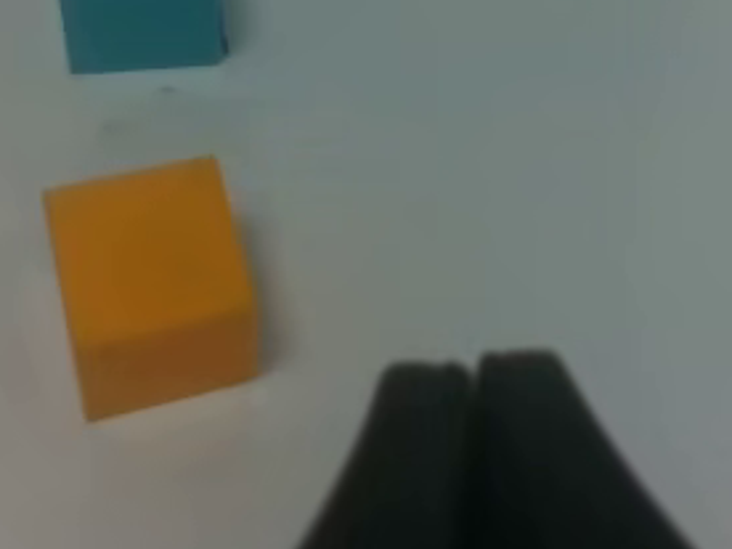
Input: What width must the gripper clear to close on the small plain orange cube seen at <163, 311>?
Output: 4.0 centimetres
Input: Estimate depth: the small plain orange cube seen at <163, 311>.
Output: 35.1 centimetres
